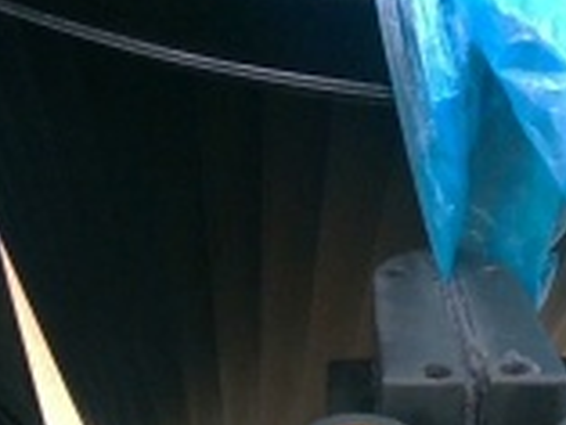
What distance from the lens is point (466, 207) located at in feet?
0.349

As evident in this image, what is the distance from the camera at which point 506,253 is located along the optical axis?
117mm

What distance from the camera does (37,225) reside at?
17.5 centimetres

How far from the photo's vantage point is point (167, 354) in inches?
7.24

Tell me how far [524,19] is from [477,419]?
0.192ft

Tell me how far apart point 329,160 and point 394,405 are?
4.6cm

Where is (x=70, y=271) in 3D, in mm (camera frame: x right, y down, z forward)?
(-46, 14, 180)

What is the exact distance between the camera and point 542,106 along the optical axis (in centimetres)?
10.1

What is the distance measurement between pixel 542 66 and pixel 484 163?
0.017 metres

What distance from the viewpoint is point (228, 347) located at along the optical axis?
17.3 cm

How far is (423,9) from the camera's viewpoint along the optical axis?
0.095 meters

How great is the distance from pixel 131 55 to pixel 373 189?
42mm

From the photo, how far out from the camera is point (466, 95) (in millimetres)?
93

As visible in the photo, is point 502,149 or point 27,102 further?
point 27,102

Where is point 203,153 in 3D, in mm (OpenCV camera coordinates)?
(-13, -10, 137)

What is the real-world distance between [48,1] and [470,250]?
66mm

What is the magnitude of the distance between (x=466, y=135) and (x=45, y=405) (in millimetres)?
302

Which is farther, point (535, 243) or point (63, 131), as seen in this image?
point (63, 131)

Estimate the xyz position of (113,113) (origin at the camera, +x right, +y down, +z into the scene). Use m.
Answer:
(-0.028, -0.016, 0.137)

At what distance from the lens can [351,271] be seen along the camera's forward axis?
0.468 feet
